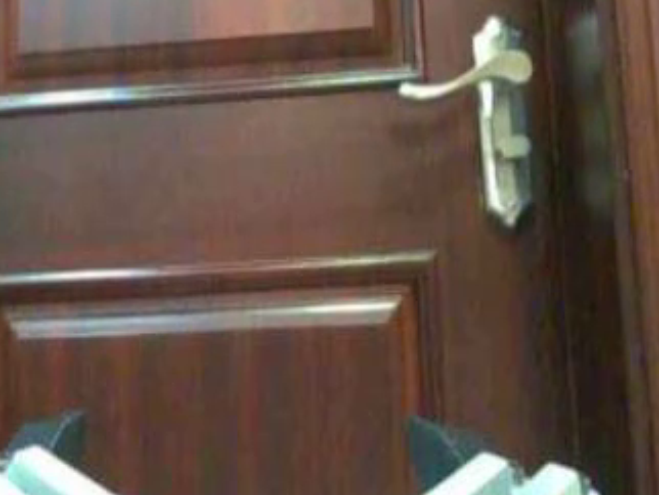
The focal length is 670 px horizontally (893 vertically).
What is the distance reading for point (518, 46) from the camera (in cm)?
67.4

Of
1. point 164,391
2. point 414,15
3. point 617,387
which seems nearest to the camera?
point 617,387

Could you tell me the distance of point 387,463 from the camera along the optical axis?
2.111ft

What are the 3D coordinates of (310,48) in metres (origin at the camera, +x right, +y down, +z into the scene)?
(-0.021, -0.149, 0.659)

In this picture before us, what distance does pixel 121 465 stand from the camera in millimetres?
618

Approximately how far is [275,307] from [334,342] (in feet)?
0.200

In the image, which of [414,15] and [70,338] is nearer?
[70,338]

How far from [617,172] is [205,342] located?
1.208 feet

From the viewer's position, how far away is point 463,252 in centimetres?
66.0

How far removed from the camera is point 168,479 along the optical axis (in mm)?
622

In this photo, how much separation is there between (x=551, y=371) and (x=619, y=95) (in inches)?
7.78

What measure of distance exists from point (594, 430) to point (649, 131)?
19.2cm

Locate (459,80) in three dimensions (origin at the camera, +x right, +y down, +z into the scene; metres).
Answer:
(0.114, -0.113, 0.622)

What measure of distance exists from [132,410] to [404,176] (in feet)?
1.021

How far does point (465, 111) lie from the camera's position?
0.668 metres

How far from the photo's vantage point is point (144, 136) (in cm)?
63.7

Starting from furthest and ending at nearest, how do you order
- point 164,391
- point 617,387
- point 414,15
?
point 414,15 → point 164,391 → point 617,387

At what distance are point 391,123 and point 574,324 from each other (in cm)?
21.1

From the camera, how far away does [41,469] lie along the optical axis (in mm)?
140

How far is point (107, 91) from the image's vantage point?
636 millimetres

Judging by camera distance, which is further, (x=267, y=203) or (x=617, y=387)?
(x=267, y=203)

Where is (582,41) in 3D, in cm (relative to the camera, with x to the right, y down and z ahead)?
(21.4, -13.5, 61.5)
